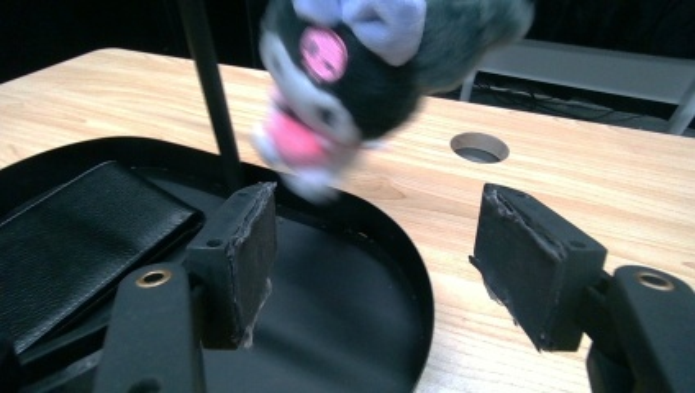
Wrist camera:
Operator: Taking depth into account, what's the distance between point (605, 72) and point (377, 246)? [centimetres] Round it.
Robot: Approximately 150 centimetres.
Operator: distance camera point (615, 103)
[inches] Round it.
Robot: Approximately 63 inches.
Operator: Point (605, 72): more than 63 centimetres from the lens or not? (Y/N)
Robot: Y.
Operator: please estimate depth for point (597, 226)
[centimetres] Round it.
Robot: Approximately 24 centimetres.
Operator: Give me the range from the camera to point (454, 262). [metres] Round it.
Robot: Approximately 0.21 metres.
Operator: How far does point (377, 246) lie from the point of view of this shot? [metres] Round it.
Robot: Approximately 0.22 metres.
